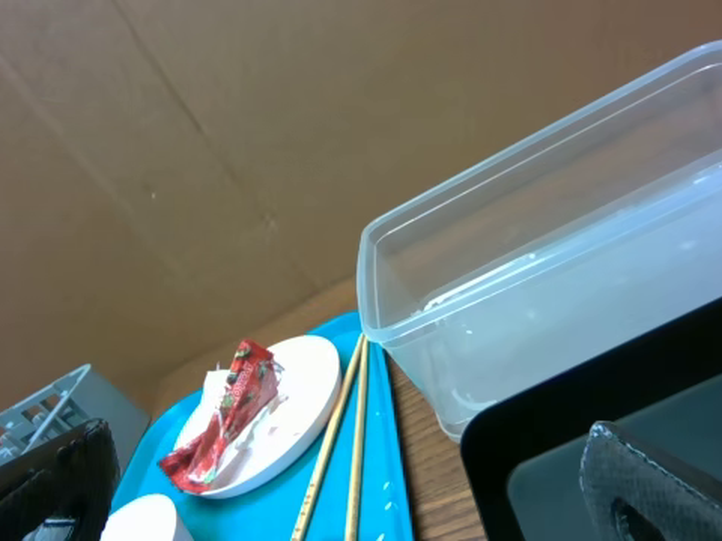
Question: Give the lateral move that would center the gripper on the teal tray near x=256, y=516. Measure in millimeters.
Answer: 70 millimeters left

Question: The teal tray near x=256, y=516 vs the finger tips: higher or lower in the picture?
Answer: lower

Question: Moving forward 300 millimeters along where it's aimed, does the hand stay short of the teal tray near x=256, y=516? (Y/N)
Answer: N

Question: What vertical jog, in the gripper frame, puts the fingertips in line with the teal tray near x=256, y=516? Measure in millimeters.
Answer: 251 millimeters down

